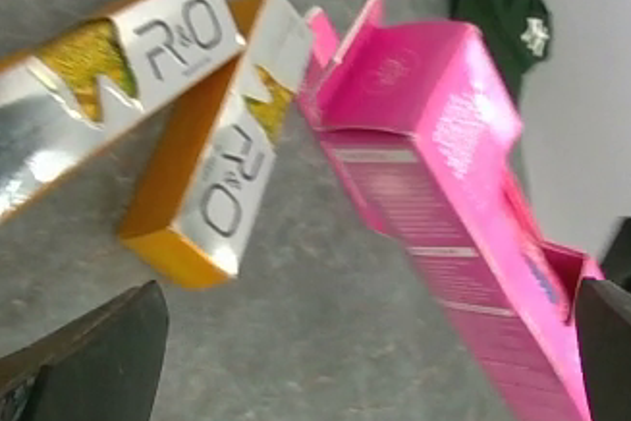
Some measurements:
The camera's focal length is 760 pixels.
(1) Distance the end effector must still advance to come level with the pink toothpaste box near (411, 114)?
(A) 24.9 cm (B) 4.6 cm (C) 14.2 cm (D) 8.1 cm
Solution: B
